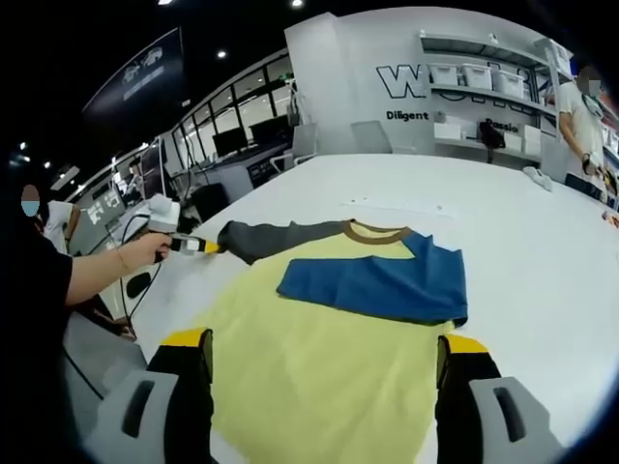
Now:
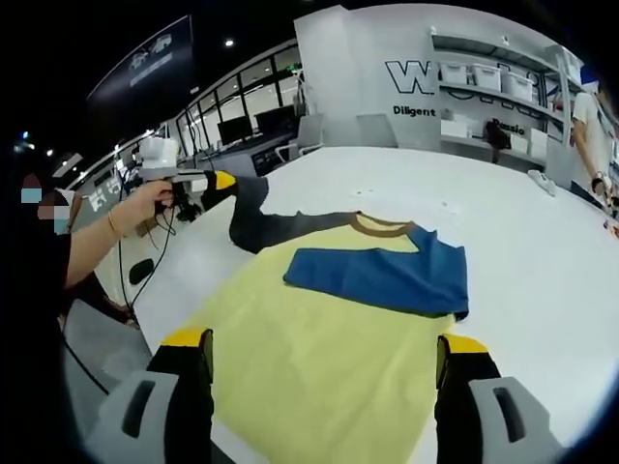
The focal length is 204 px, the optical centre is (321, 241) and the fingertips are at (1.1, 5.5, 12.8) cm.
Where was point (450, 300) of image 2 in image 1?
[448, 306]
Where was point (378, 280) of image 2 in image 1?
[373, 288]
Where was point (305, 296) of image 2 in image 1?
[299, 307]
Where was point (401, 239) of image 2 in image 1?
[396, 245]
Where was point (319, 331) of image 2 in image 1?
[314, 341]
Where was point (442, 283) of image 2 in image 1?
[439, 289]
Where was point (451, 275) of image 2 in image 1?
[448, 281]
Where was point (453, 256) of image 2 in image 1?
[450, 261]
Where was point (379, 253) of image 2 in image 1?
[374, 261]
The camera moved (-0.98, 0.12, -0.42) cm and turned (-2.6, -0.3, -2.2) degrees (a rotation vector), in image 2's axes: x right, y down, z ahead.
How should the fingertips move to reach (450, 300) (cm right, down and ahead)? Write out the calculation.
In image 1: (448, 306)
Lens distortion: too large to triangulate
Depth by eye ~ 22.3 cm
Right of the camera ~ 17.1 cm
Down from the camera ~ 7.7 cm
Offset = (right, down, depth) - fingertips = (17.1, 7.7, 22.3) - (1.1, 5.5, 12.8) = (16.0, 2.2, 9.5) cm
Between the fingers? no
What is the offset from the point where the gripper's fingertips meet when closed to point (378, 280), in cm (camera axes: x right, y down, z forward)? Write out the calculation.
In image 1: (373, 288)
Lens distortion: small
With the camera's turn undone = (373, 288) rotated by (2.6, 0.3, 2.2) degrees = (372, 280)
Shift in x = 372 - 378 = -6 px, too small to triangulate
Depth by eye ~ 28.3 cm
Right of the camera ~ 8.2 cm
Down from the camera ~ 5.5 cm
Offset = (right, down, depth) - fingertips = (8.2, 5.5, 28.3) - (1.1, 5.5, 12.8) = (7.1, 0.0, 15.5) cm
Between the fingers? no
